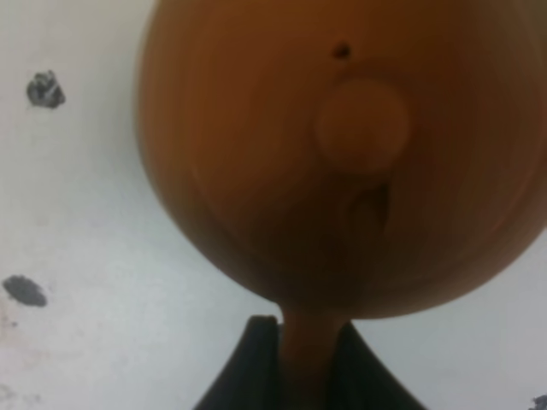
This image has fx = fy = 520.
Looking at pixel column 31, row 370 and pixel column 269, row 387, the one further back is pixel column 31, row 370.
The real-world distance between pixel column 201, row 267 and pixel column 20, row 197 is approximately six centimetres.
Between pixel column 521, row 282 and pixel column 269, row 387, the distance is eleven centimetres.
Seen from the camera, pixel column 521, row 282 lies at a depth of sixteen centimetres.
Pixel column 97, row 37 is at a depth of fourteen centimetres.
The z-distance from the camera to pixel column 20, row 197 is fifteen centimetres.
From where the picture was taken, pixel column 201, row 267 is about sixteen centimetres away.
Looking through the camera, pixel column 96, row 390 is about seventeen centimetres away.
